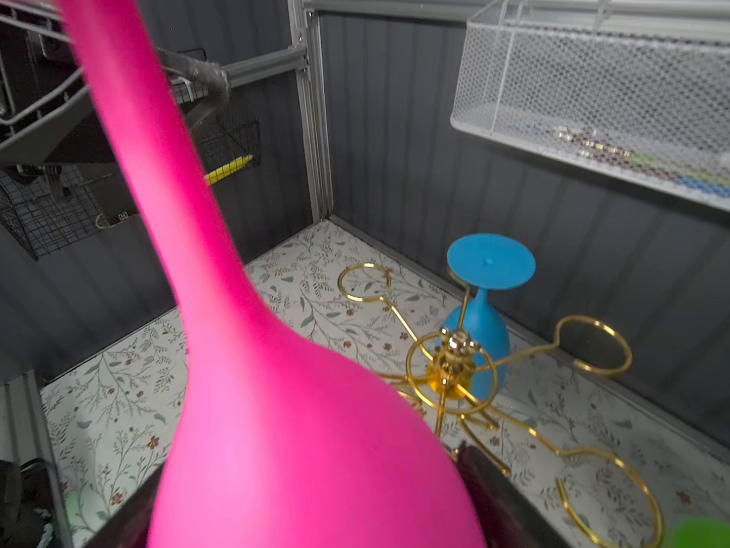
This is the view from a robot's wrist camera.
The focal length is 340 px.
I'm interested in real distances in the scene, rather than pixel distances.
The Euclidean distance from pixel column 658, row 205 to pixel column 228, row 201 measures 74cm.
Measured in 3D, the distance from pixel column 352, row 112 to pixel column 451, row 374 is 64cm.
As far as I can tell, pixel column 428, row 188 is 70cm from the camera.
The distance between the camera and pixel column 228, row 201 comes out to 76cm.
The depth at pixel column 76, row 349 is 64cm.
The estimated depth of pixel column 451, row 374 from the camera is 26cm.
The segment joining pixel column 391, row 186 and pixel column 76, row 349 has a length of 74cm.
